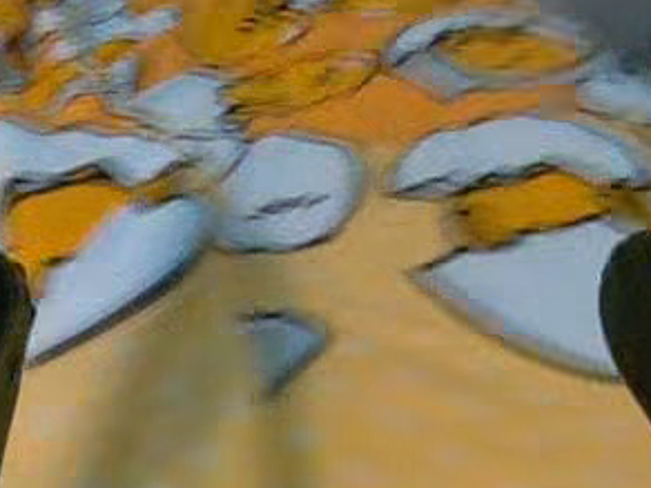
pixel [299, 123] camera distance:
59.0 centimetres.
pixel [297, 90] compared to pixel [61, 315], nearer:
Pixel [61, 315].
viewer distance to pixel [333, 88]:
64.5 centimetres.
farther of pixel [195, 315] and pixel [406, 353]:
Pixel [406, 353].
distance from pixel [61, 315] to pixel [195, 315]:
4.5 centimetres.
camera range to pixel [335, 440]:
32.0 centimetres.
